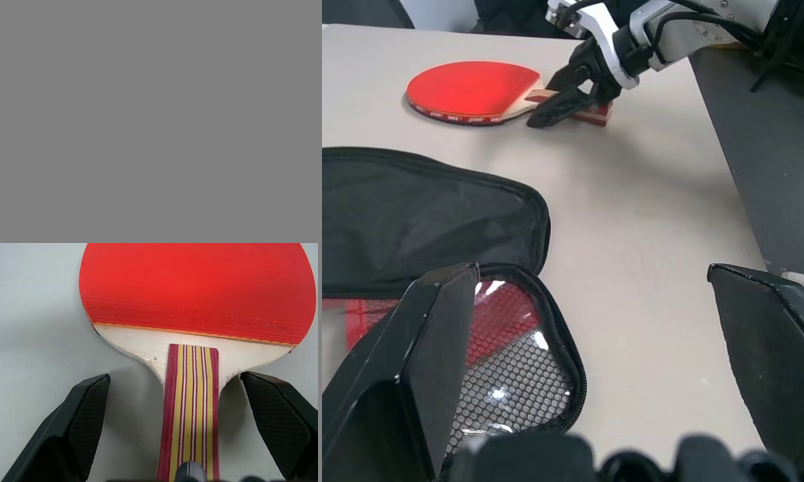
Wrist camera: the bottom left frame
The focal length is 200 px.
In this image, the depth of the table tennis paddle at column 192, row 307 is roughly 10.7 centimeters.
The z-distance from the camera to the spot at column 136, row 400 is 10.8 centimeters.
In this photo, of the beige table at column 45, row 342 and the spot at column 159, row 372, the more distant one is the beige table at column 45, row 342.
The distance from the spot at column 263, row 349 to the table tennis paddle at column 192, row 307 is 4.4 centimeters.
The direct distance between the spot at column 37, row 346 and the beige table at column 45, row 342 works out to 0.5 centimeters.
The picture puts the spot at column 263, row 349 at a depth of 10.6 centimeters.
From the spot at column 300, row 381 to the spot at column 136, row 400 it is 9.7 centimeters.
